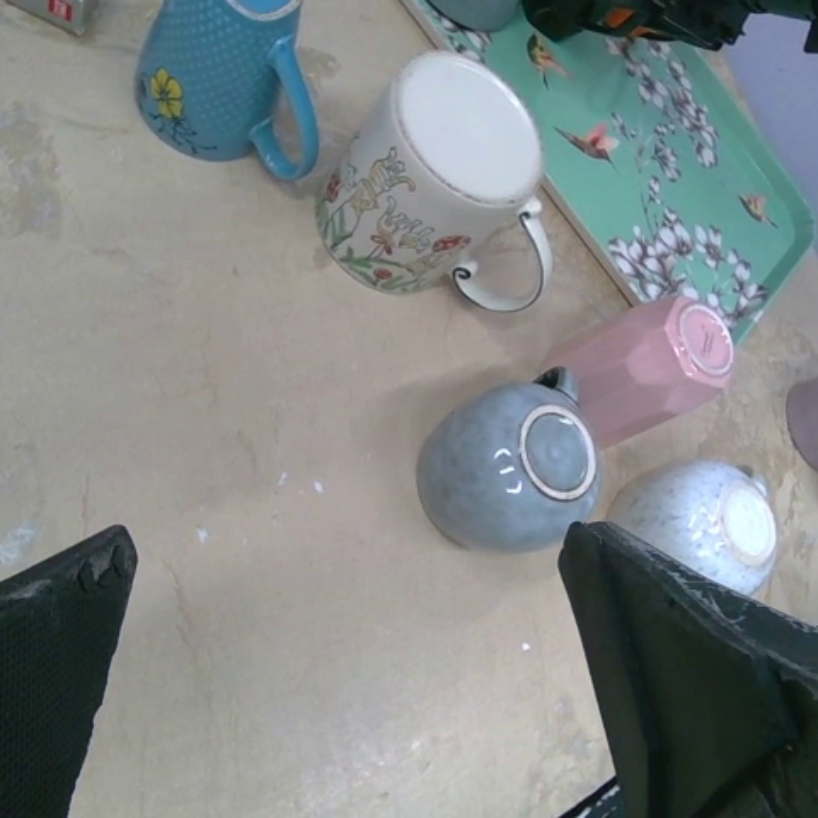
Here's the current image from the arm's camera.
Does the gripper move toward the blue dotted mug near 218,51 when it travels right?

nope

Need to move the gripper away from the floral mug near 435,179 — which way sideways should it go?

left

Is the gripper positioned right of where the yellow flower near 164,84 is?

yep

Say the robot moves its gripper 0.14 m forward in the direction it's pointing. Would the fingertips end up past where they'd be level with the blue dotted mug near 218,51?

nope

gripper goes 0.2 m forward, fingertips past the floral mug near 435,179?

nope

